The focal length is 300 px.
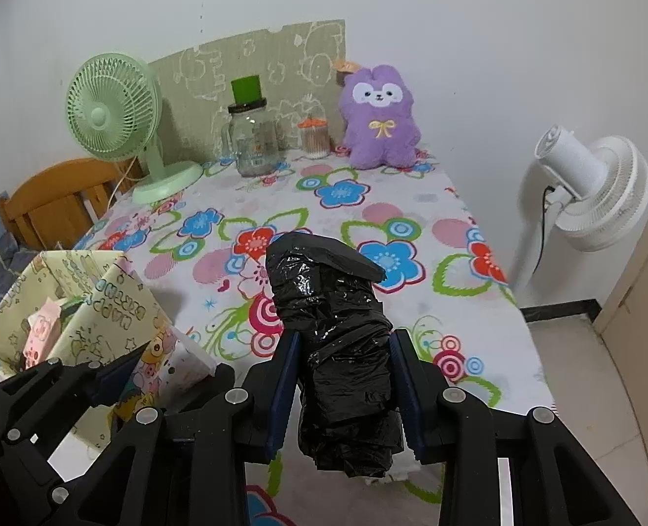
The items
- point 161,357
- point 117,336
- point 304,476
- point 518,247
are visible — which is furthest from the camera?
point 518,247

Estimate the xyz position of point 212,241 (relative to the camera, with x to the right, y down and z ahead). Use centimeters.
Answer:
(-15.0, -2.8, 38.7)

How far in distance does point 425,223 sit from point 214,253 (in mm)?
268

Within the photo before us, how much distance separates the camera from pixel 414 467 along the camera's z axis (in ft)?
0.519

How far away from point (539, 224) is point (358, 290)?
0.635 m

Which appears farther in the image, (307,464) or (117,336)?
(117,336)

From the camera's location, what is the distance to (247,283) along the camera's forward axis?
0.315 m

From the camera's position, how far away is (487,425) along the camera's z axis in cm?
5.9

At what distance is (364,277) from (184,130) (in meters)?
0.676

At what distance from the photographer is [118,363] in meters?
0.120

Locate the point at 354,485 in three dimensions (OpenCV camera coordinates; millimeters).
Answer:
(17, 143, 156)

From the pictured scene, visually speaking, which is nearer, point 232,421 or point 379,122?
point 232,421

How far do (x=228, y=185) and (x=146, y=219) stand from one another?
0.547 ft

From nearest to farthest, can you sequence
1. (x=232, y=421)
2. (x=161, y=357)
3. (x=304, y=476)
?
1. (x=232, y=421)
2. (x=161, y=357)
3. (x=304, y=476)

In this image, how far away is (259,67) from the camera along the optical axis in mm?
525

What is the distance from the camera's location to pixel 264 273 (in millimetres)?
320

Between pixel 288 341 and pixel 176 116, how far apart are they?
2.288 feet

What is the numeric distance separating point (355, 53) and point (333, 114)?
14.3 centimetres

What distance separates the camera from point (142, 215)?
0.496 meters

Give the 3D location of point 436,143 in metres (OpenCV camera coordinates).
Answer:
(0.248, -0.268, 0.605)

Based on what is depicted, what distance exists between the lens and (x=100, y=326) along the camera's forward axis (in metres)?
0.180

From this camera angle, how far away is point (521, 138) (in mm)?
562

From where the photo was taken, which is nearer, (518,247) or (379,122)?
(379,122)
